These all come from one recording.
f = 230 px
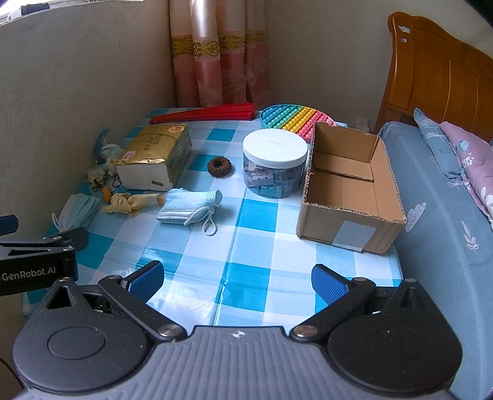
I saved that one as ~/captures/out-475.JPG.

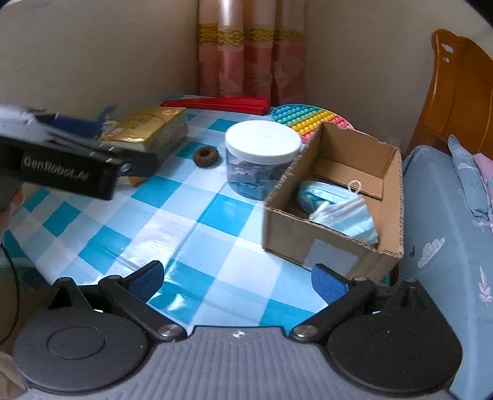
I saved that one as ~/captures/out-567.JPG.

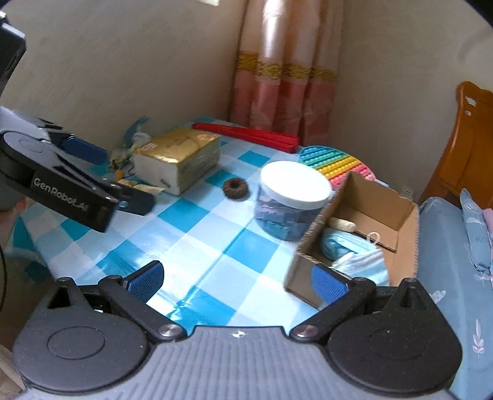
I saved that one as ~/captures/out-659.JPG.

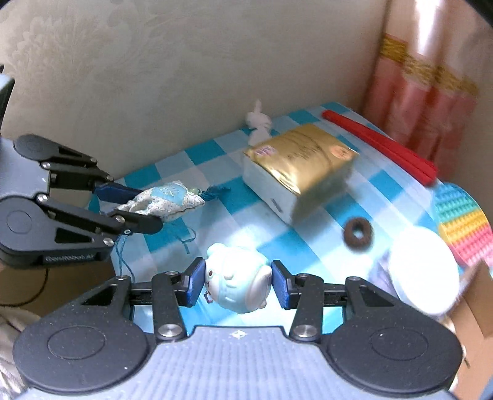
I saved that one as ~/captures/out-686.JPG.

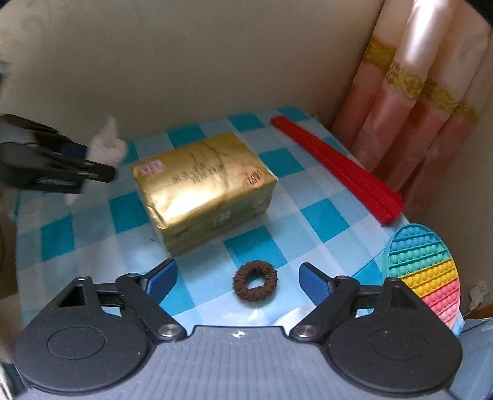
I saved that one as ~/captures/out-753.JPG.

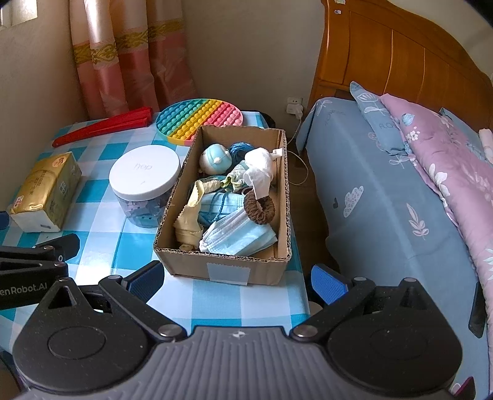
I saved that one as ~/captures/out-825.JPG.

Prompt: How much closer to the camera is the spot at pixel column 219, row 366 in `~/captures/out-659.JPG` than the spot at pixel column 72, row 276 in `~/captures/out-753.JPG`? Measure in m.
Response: 0.161 meters

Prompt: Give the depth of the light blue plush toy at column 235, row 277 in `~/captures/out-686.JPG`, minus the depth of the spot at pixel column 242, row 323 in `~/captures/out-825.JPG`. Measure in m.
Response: -0.112 meters

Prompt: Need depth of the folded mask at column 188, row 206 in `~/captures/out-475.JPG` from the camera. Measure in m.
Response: 0.303 meters

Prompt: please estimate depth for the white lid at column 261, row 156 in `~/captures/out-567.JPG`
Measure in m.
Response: 0.258 meters

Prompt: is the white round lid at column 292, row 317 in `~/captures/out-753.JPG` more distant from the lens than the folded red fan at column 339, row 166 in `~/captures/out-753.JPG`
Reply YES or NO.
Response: NO

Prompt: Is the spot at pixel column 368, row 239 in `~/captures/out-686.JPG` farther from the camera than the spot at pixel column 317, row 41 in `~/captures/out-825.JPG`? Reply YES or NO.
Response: NO

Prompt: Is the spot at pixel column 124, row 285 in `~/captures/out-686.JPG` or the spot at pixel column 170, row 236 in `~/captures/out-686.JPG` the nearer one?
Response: the spot at pixel column 124, row 285 in `~/captures/out-686.JPG`

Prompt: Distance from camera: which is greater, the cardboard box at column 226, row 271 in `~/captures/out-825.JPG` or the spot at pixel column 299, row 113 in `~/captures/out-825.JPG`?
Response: the spot at pixel column 299, row 113 in `~/captures/out-825.JPG`

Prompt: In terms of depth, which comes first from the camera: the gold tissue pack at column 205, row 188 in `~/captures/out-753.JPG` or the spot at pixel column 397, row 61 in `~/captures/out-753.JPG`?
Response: the gold tissue pack at column 205, row 188 in `~/captures/out-753.JPG`

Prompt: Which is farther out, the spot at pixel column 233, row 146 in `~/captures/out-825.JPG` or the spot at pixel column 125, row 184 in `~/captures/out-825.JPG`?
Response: the spot at pixel column 233, row 146 in `~/captures/out-825.JPG`

